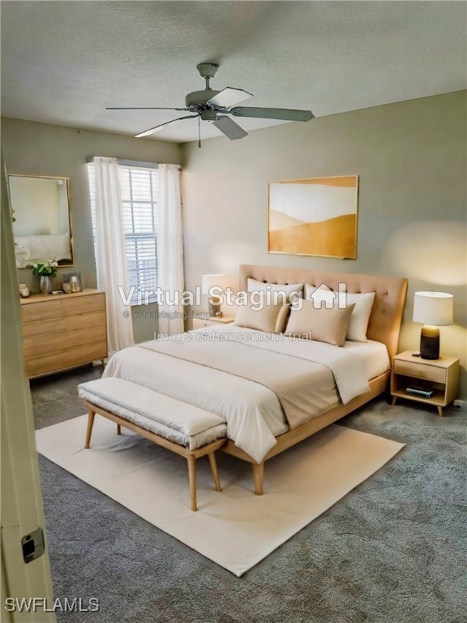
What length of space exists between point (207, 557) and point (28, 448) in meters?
1.73

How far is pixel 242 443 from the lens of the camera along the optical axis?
296 centimetres

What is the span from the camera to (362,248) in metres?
4.84

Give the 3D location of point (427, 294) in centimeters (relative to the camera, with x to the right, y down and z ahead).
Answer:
(173, -16, 416)

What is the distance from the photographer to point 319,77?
3.54m

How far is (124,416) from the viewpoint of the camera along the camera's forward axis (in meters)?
3.31

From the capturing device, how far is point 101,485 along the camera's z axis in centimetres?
309

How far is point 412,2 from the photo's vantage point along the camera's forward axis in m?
2.34

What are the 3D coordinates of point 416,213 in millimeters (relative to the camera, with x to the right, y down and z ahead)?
(1728, -923, 4418)

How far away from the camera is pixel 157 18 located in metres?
2.51

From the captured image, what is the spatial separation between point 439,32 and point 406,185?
1862mm

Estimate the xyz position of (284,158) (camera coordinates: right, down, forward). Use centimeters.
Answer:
(58, -175, 535)

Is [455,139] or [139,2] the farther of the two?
[455,139]

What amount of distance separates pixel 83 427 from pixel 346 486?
2253 mm

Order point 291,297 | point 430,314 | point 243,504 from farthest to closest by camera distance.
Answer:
point 291,297 > point 430,314 > point 243,504

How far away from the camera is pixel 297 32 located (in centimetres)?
270

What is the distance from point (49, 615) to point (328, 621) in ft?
4.52

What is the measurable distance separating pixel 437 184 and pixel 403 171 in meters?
0.36

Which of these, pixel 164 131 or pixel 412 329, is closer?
pixel 412 329

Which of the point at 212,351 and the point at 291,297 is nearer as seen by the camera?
the point at 212,351

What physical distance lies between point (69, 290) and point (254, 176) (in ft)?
8.48

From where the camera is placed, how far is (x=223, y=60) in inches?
124

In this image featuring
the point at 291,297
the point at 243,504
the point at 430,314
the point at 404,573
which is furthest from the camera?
the point at 291,297
